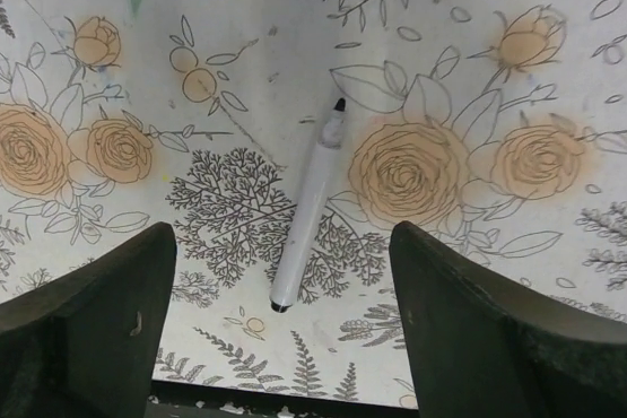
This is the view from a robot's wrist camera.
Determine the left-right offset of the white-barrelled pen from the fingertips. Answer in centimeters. 1.1 cm right
